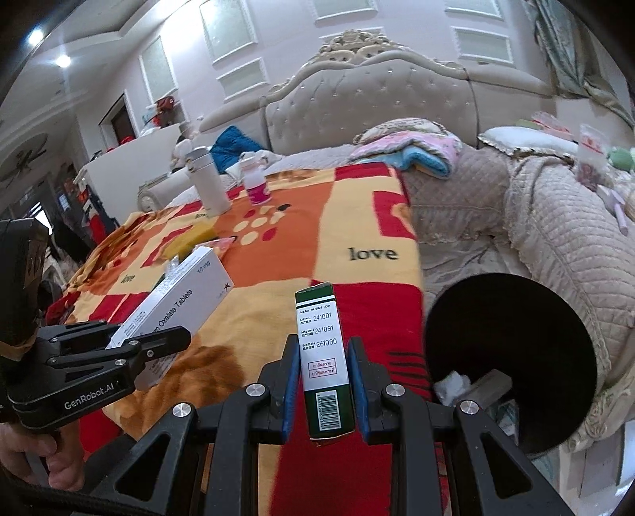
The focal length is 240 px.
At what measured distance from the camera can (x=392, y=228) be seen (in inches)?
12.10

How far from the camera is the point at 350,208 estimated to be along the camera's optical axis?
1.220ft

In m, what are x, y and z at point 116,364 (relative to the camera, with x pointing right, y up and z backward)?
(-0.109, -0.045, -0.092)

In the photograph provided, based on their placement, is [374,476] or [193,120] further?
[193,120]

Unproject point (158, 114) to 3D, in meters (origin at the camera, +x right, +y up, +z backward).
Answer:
(-1.529, 1.605, -1.547)

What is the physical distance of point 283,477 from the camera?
117mm

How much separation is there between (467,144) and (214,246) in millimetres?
1659

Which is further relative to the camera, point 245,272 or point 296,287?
point 245,272

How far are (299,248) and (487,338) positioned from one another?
0.904ft

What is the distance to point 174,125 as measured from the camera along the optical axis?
5.573ft

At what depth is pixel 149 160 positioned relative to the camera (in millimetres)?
1545

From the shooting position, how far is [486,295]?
22.9cm

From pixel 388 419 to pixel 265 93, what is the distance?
2159mm

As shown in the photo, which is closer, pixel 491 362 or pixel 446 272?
pixel 491 362

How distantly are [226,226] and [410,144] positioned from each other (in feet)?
2.661

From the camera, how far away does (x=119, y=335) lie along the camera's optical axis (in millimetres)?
129

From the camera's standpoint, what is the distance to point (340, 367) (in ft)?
0.324
